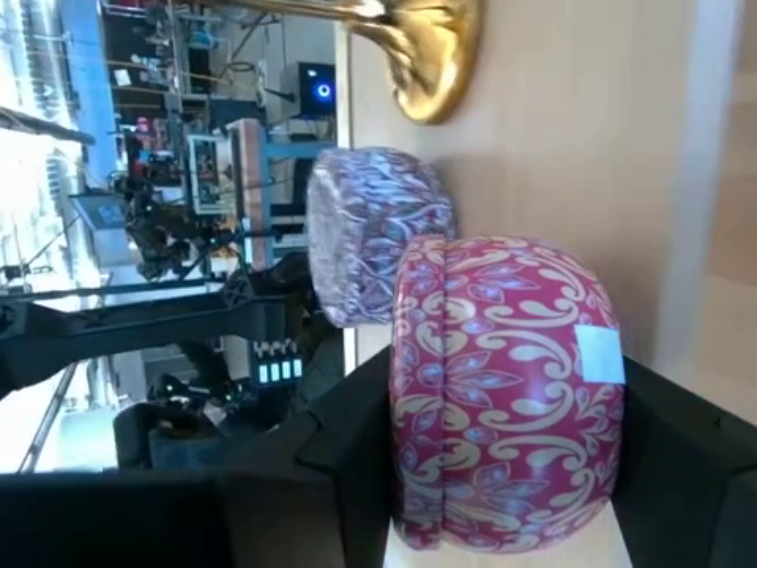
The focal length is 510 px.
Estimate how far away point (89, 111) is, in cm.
451.0
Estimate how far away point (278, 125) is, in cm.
274.9
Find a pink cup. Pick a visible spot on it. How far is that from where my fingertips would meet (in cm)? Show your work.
Where the fingertips would meet: pixel (503, 368), depth ≈ 10.9 cm
Pink cup: pixel (502, 387), depth ≈ 7.6 cm
Forward = object depth − fingertip depth = 7.6 − 10.9 = -3.3 cm
Right of the fingertips ≈ -0.3 cm
Down from the fingertips ≈ -0.3 cm
Distance = √(forward² + right² + down²) = √((-3.3)² + (-0.3)² + (-0.3)²) = 3.3 cm
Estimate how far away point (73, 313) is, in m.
0.499
